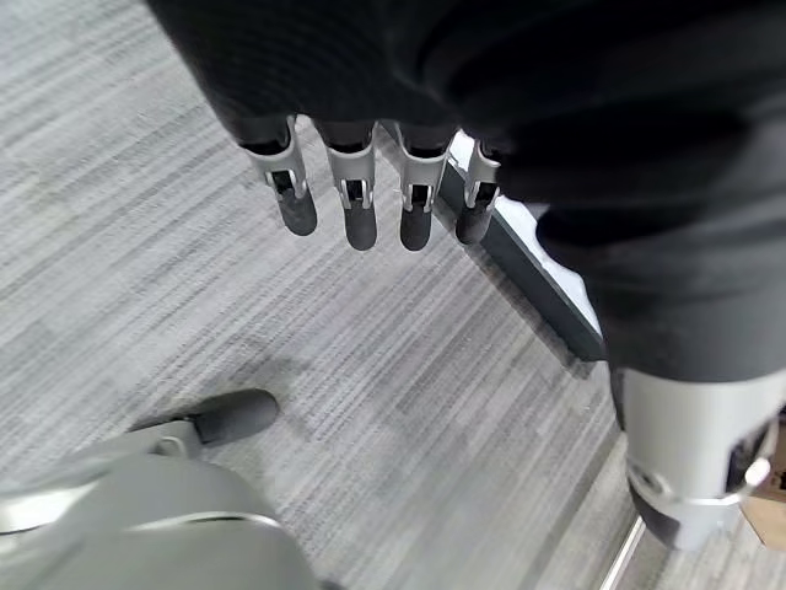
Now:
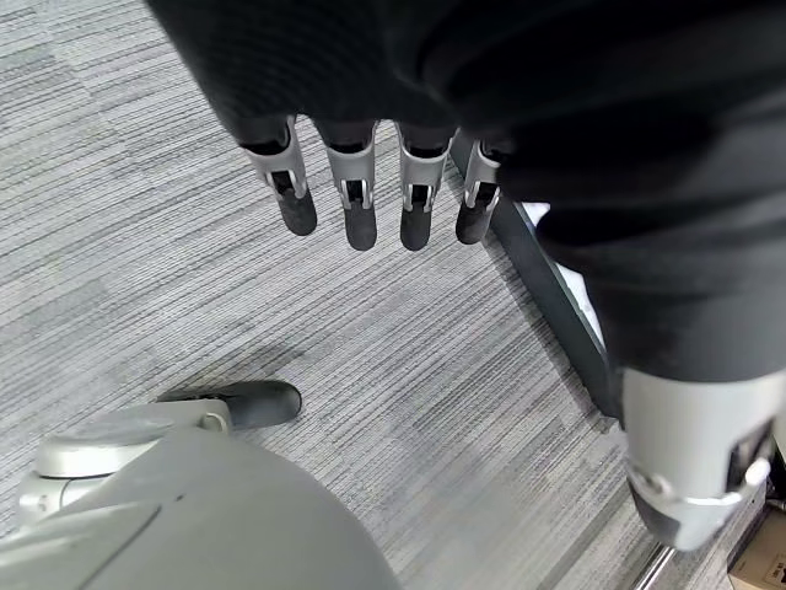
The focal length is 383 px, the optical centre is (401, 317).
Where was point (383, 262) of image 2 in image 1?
[336, 250]
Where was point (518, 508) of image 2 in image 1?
[515, 466]
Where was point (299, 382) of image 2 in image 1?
[271, 387]
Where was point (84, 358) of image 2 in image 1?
[42, 404]
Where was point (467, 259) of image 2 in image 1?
hidden
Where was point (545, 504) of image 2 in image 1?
[540, 457]
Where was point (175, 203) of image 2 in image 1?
[105, 228]
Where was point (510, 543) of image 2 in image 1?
[512, 502]
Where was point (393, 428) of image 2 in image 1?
[377, 414]
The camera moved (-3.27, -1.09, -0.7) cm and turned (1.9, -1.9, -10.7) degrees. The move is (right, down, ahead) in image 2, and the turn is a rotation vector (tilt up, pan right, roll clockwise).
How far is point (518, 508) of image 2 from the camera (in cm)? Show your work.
Match in image 1: (515, 466)
Lens distortion: small
Without the rotation = (515, 466) rotated by (-1.9, 1.9, 10.7) degrees = (499, 503)
Parallax in x = 499 − 518 = -19 px
Pixels from centre = 499 − 401 = 98 px
Depth = (focal length × move right − pixels from centre × move ahead) / parallax = (383 × (-3.27) − 98 × (-0.7)) / (-19) = (-1252.41 − (-68.6)) / (-19) = -1183.81 / (-19) = 62.3 cm
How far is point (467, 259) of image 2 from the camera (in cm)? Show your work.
Match in image 1: hidden, so can't triangulate
Depth by eye ≈ 64.5 cm
